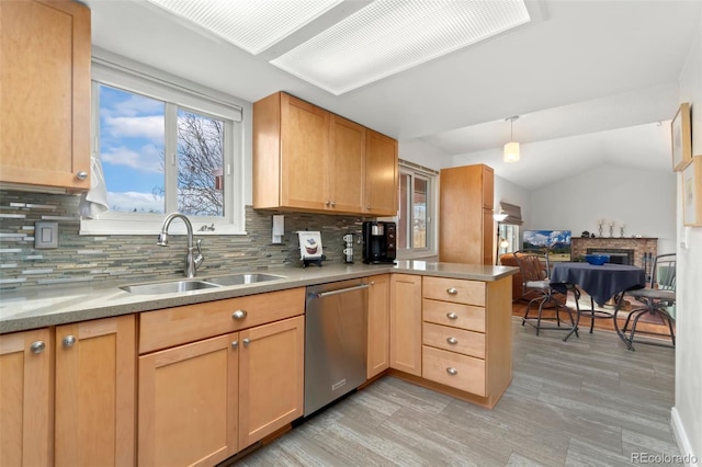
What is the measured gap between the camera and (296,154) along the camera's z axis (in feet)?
7.34

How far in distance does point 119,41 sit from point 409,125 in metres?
2.09

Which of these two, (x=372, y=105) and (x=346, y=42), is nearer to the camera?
(x=346, y=42)

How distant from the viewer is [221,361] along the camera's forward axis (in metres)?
1.50

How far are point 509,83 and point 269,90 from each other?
1569 millimetres

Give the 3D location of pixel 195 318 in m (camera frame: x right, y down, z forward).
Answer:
(-0.69, 0.38, 1.41)

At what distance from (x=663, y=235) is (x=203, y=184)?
1102cm

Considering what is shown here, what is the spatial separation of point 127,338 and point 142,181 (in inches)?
41.7

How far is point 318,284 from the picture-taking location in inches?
77.5

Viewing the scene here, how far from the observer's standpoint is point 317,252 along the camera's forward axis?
2.59 meters

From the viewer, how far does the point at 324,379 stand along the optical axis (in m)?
2.00

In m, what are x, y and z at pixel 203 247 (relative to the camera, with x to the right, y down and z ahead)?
(-0.95, 0.09, 2.06)

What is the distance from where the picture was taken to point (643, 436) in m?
1.86

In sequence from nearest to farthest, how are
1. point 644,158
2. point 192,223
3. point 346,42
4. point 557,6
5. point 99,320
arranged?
point 99,320 → point 557,6 → point 346,42 → point 192,223 → point 644,158

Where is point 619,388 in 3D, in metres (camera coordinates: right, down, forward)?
(2.06, 1.19, 2.45)

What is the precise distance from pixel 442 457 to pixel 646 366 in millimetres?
2464

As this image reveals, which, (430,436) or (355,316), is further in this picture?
(355,316)

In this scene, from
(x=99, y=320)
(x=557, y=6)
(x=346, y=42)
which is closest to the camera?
(x=99, y=320)

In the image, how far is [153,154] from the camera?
1944mm

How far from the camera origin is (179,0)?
1337mm

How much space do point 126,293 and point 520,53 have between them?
2.29 meters

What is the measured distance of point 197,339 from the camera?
4.66 ft
